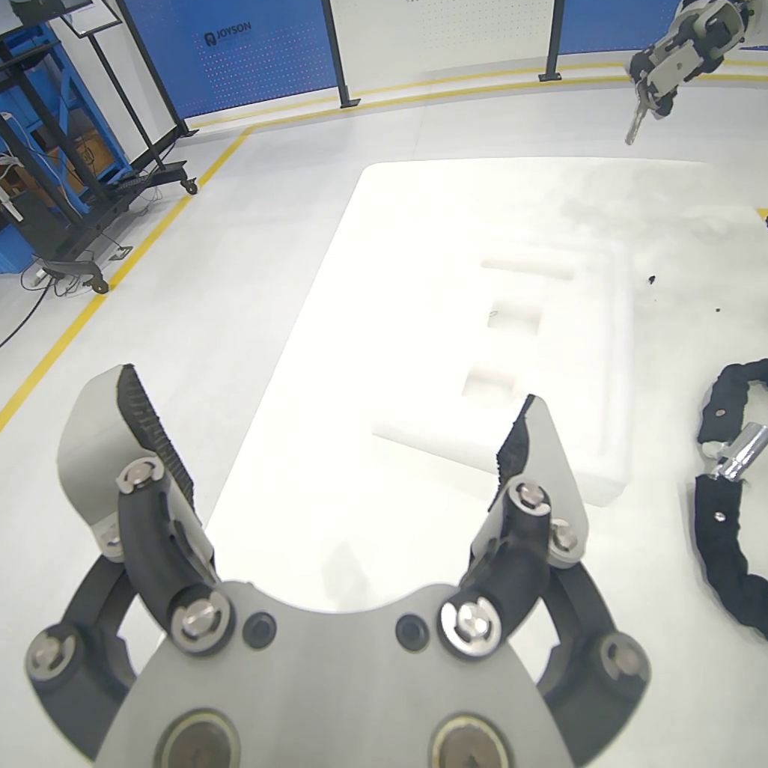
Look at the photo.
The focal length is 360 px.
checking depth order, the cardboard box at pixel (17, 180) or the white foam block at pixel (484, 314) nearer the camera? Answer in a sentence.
The white foam block is closer.
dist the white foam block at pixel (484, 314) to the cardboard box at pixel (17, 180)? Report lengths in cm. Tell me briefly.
Approximately 295.2 centimeters.
